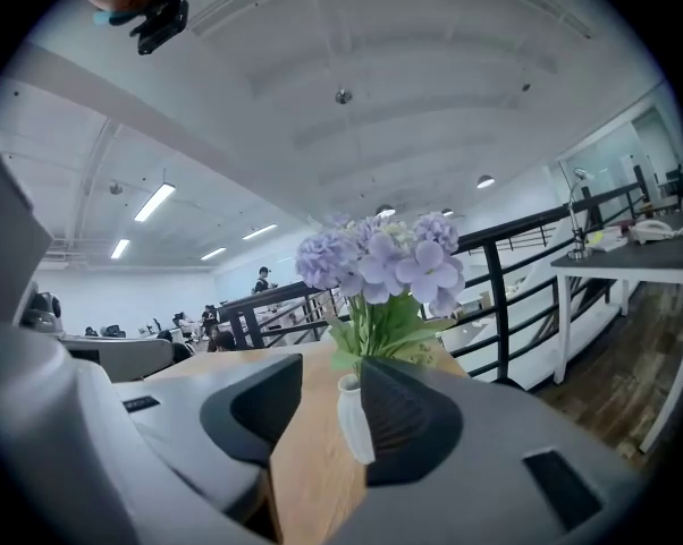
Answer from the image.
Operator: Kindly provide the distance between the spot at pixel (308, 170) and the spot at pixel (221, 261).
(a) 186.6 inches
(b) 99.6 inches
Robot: a
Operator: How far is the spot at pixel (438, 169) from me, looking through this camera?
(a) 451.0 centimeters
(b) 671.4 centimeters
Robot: a
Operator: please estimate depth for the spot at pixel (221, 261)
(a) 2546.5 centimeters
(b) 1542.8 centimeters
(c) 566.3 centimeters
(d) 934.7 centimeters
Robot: c
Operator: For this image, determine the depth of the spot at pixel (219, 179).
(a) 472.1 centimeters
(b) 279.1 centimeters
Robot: b
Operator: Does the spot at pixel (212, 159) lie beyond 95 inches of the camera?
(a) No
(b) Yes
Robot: a
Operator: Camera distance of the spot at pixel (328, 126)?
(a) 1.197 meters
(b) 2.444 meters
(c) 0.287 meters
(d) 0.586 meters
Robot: b
